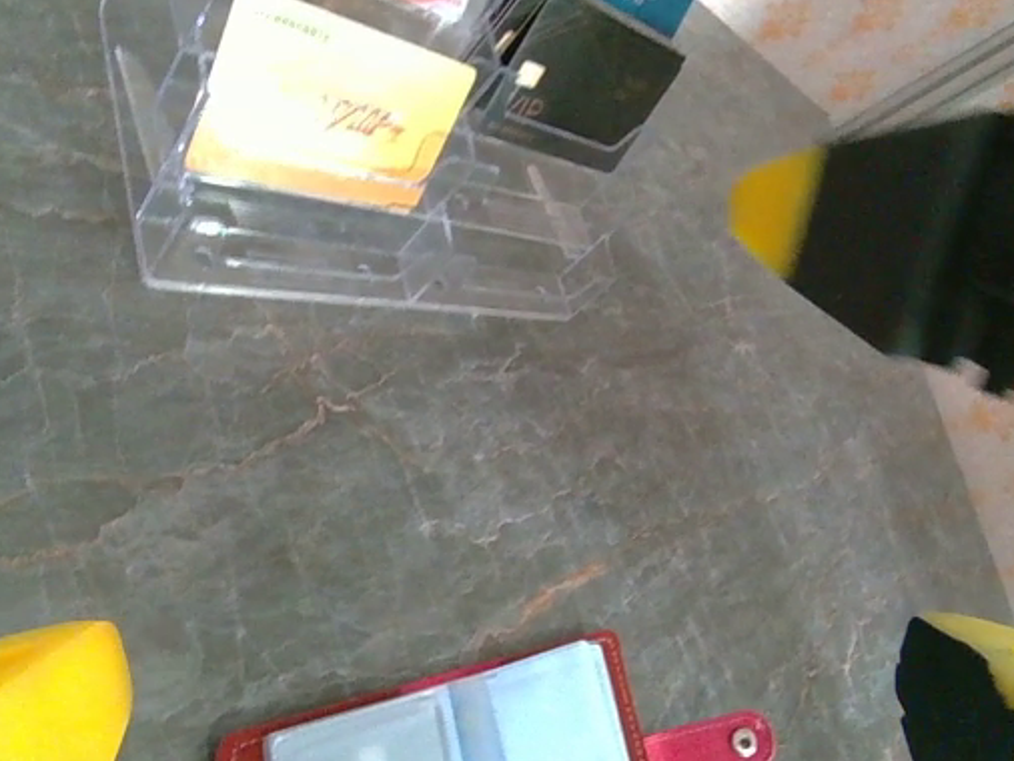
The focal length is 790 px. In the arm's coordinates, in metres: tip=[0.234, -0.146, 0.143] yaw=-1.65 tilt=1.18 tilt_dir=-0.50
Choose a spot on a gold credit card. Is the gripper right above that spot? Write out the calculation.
Gold credit card: at (331, 109)
Going straight down, the gripper lands at: (96, 748)
Gap right in the picture ≈ 0.004 m
Gap up in the picture ≈ 0.172 m
Picture right, in the arm's axes = (cos(yaw), sin(yaw)) = (cos(-1.65), sin(-1.65)) = (-0.079, -0.997)
Picture up, in the arm's axes = (-sin(yaw), cos(yaw)) = (0.997, -0.079)
Move = gap right × picture right + gap up × picture up = 0.004 × (-0.079, -0.997) + 0.172 × (0.997, -0.079) = (0.171, -0.018) m
Goal = tip + move = (0.234, -0.146) + (0.171, -0.018) = (0.405, -0.164) m
Distance to move = √(0.171² + (-0.018)²) = 0.172 m
Lined up (within 0.02 m)? 0.172 ≥ 0.02, so no
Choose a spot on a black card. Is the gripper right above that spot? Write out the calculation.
Black card: at (584, 79)
Going straight down, the gripper lands at: (96, 748)
Gap right in the picture ≈ 0.091 m
Gap up in the picture ≈ 0.234 m
Picture right, in the arm's axes = (cos(yaw), sin(yaw)) = (cos(-1.65), sin(-1.65)) = (-0.079, -0.997)
Picture up, in the arm's axes = (-sin(yaw), cos(yaw)) = (0.997, -0.079)
Move = gap right × picture right + gap up × picture up = 0.091 × (-0.079, -0.997) + 0.234 × (0.997, -0.079) = (0.226, -0.109) m
Goal = tip + move = (0.234, -0.146) + (0.226, -0.109) = (0.460, -0.255) m
Distance to move = √(0.226² + (-0.109)²) = 0.251 m
Lined up (within 0.02 m)? 0.251 ≥ 0.02, so no
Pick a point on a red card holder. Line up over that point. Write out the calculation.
Red card holder: at (718, 749)
Going straight down, the gripper lands at: (96, 748)
Gap right in the picture ≈ 0.229 m
Gap up in the picture ≈ 0.015 m
Picture right, in the arm's axes = (cos(yaw), sin(yaw)) = (cos(-1.65), sin(-1.65)) = (-0.079, -0.997)
Picture up, in the arm's axes = (-sin(yaw), cos(yaw)) = (0.997, -0.079)
Move = gap right × picture right + gap up × picture up = 0.229 × (-0.079, -0.997) + 0.015 × (0.997, -0.079) = (-0.003, -0.229) m
Goal = tip + move = (0.234, -0.146) + (-0.003, -0.229) = (0.231, -0.375) m
Distance to move = √((-0.003)² + (-0.229)²) = 0.229 m
Lined up before moving (within 0.02 m)? 0.229 ≥ 0.02, so no
